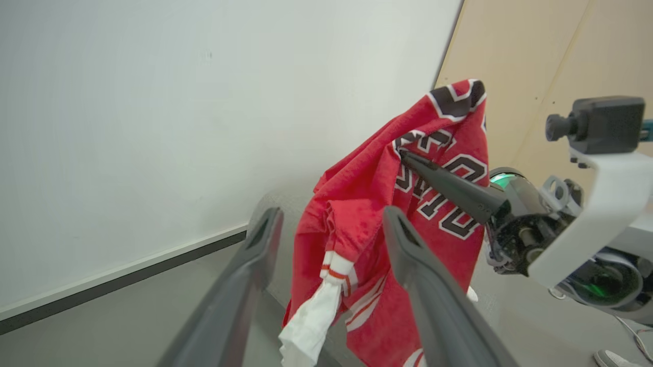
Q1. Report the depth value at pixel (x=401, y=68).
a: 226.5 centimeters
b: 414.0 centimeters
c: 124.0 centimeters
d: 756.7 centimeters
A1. c

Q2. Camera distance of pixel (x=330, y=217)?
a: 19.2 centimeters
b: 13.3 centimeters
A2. a

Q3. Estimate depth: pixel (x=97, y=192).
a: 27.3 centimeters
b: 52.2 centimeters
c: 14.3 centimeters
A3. b

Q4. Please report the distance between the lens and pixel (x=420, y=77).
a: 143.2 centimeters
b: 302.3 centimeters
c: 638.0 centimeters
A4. a

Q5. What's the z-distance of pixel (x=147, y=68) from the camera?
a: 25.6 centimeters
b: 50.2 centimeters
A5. b

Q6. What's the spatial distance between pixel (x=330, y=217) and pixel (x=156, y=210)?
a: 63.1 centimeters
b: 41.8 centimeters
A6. a

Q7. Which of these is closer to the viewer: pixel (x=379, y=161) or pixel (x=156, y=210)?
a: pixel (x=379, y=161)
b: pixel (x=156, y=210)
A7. a

